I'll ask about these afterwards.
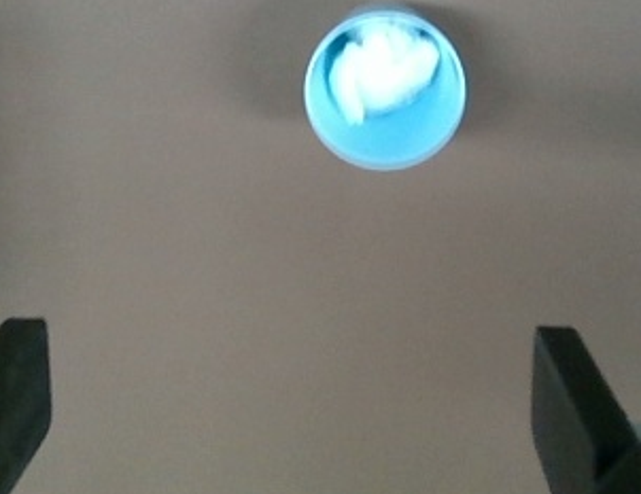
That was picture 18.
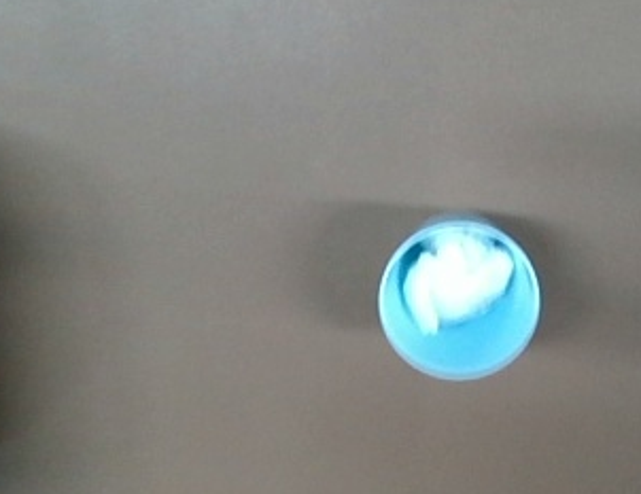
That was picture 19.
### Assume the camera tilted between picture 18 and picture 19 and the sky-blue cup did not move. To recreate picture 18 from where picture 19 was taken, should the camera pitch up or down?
down

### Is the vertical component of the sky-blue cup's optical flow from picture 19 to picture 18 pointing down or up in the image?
up

